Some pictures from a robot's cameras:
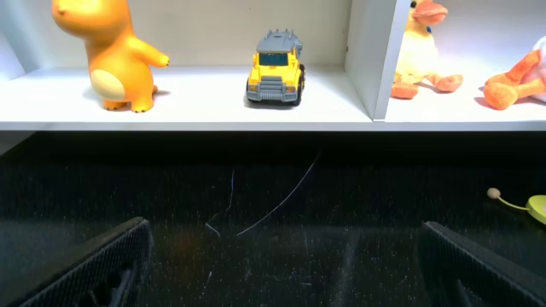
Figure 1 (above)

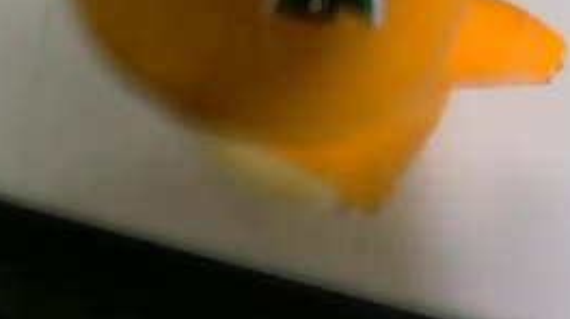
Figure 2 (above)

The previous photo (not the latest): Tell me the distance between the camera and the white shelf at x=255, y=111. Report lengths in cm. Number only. 32.2
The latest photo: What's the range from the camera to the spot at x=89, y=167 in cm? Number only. 18.8
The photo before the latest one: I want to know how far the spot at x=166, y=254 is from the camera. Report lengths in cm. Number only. 27.4
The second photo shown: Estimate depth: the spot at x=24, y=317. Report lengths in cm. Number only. 18.2
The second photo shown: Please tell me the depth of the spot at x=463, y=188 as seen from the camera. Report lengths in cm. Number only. 18.4
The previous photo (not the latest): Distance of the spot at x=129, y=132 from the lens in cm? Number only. 48.3
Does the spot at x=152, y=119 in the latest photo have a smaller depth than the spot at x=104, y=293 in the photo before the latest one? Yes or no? No
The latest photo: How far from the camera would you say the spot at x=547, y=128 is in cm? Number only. 18.9
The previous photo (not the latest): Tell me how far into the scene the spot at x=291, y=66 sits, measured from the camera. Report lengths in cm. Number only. 30.7
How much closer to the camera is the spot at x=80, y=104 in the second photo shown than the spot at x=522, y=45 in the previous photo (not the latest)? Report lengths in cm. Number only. 20.4
